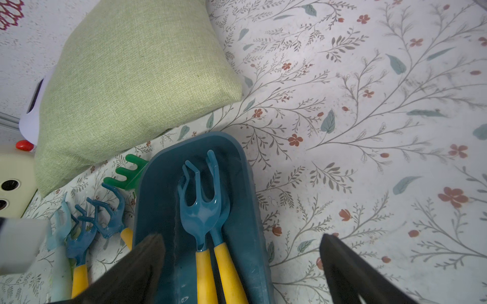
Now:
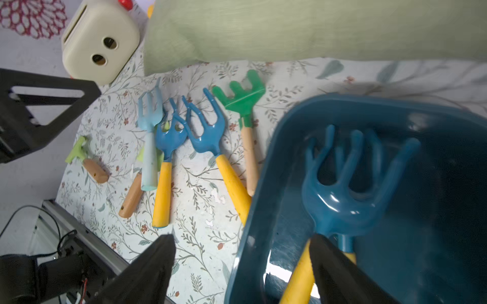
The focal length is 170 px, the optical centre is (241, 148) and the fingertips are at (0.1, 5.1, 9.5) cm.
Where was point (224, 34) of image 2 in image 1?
[90, 143]
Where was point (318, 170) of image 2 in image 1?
[186, 197]
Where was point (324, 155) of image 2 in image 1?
[188, 185]
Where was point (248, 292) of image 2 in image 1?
out of view
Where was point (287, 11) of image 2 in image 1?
[119, 118]
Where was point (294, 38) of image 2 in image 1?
[134, 128]
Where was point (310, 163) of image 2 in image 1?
[181, 195]
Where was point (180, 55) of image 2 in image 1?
[67, 168]
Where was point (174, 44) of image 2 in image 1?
[58, 163]
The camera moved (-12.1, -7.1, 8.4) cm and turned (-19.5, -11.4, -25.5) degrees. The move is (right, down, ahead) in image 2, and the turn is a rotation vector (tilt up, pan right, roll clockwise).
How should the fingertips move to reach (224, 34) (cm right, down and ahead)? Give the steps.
In image 1: (90, 143)
Lens distortion: small
Corrected for the turn = (90, 143) rotated by (19.5, 11.4, 25.5) degrees = (155, 30)
Disparity in x = 155 - 224 = -69 px
Pixels from centre = 155 - 241 = -86 px
Depth = (focal length · move right - pixels from centre · move ahead) / disparity = (170 · (-12.1) - (-86) · 8.4) / (-69) = (-2057 - (-722.4)) / (-69) = -1334.6 / (-69) = 19.3 cm
Right of the camera ≈ -2.0 cm
Down from the camera ≈ -12.0 cm
From the fingertips = (right, down, depth) - fingertips = (-2.0, -12.0, 19.3) - (0.1, 5.1, 9.5) = (-2.1, -17.1, 9.8) cm
Between the fingers? no
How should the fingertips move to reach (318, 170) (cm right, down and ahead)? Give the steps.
In image 1: (186, 197)
Lens distortion: small
Corrected for the turn = (186, 197) rotated by (19.5, 11.4, 25.5) degrees = (219, 119)
Disparity in x = 219 - 318 = -99 px
Pixels from centre = 219 - 241 = -22 px
Depth = (focal length · move right - pixels from centre · move ahead) / disparity = (170 · (-12.1) - (-22) · 8.4) / (-99) = (-2057 - (-184.8)) / (-99) = -1872.2 / (-99) = 18.9 cm
Right of the camera ≈ 8.6 cm
Down from the camera ≈ 2.2 cm
From the fingertips = (right, down, depth) - fingertips = (8.6, 2.2, 18.9) - (0.1, 5.1, 9.5) = (8.5, -2.9, 9.4) cm
Between the fingers? no
